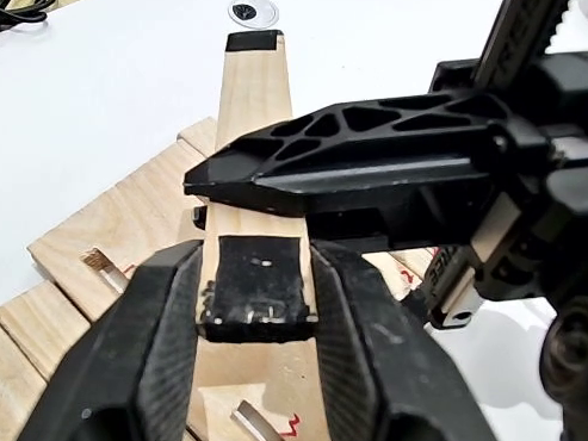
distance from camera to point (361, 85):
0.40 m
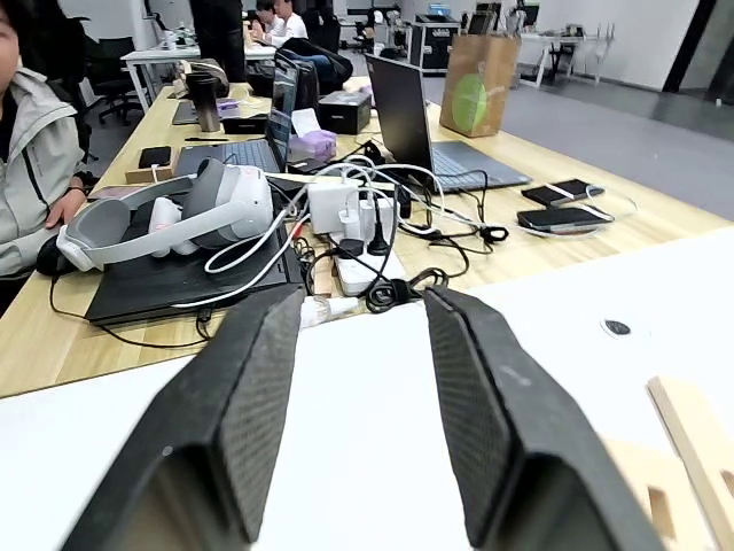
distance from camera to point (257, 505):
0.07 m
